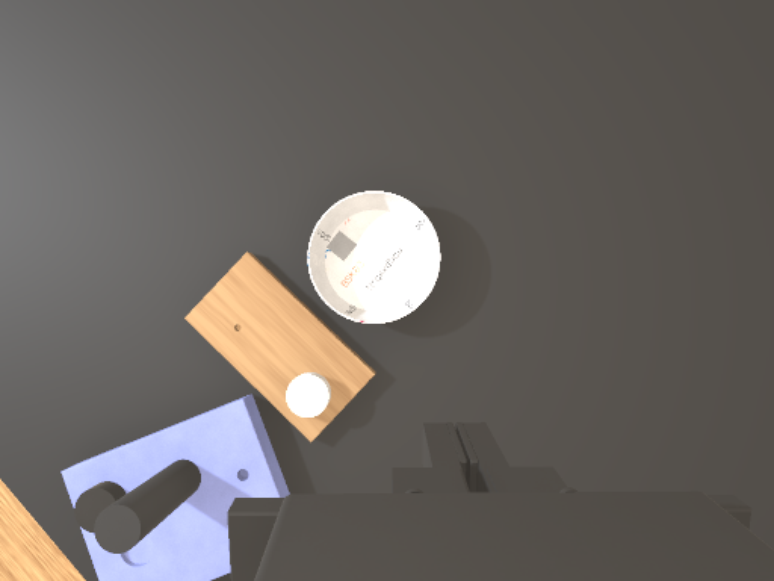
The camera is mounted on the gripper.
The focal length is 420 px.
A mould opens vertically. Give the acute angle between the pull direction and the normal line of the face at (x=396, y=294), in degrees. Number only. 1
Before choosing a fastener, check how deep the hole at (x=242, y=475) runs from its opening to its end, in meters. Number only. 0.006
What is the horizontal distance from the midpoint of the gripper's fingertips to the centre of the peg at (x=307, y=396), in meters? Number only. 0.086
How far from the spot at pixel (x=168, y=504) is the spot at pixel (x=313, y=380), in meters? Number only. 0.113
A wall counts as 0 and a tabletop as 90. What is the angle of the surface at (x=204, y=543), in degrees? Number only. 90
